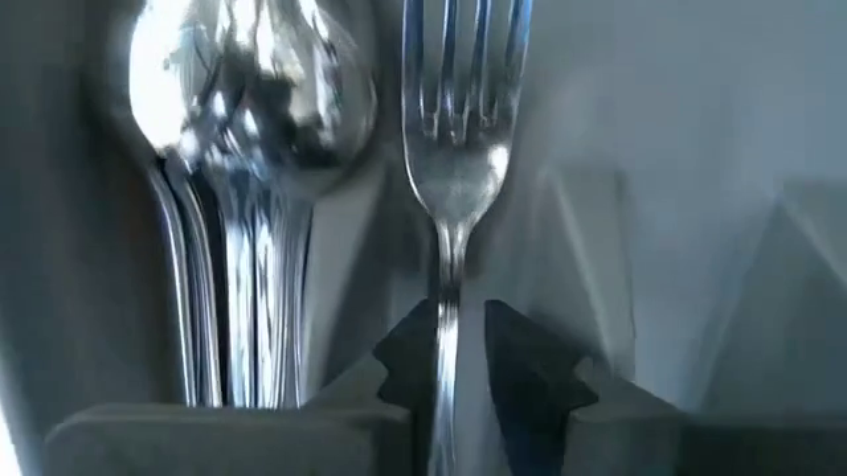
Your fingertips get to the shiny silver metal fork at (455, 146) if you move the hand 0.1 inches left, 1.6 inches up and 0.4 inches forward.
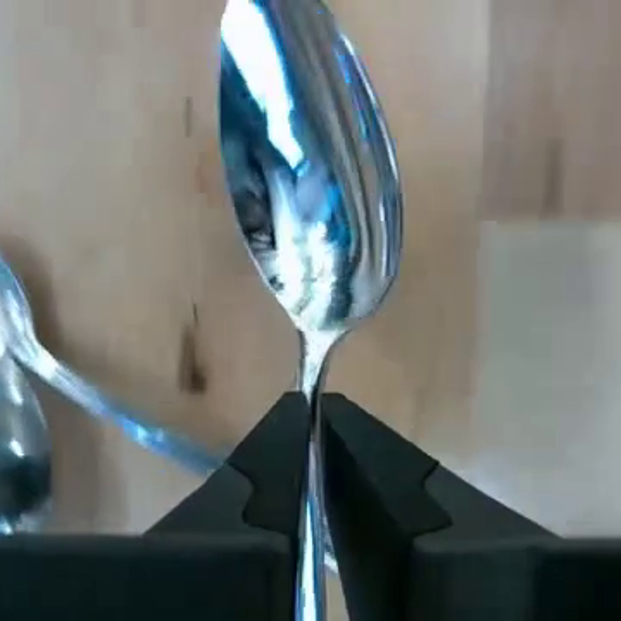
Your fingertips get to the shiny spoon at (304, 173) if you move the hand 0.1 inches left, 1.8 inches up and 0.4 inches forward.
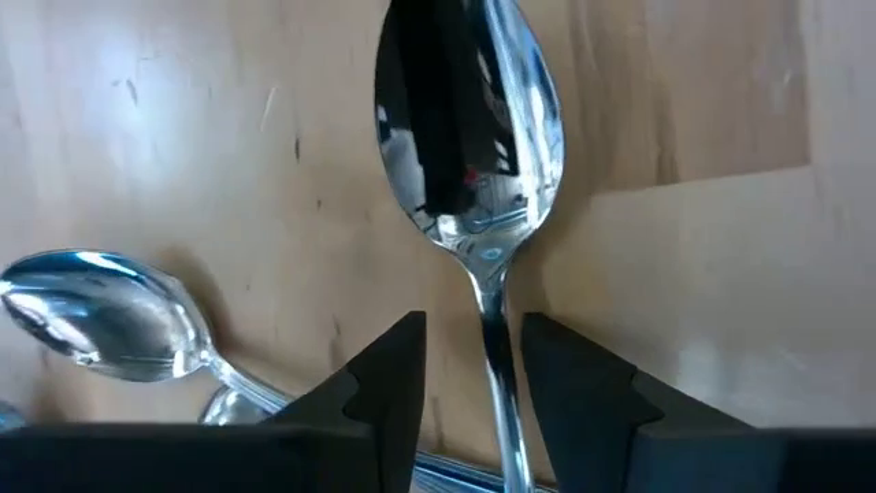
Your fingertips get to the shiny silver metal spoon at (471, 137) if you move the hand 0.2 inches left, 1.8 inches up and 0.4 inches back.
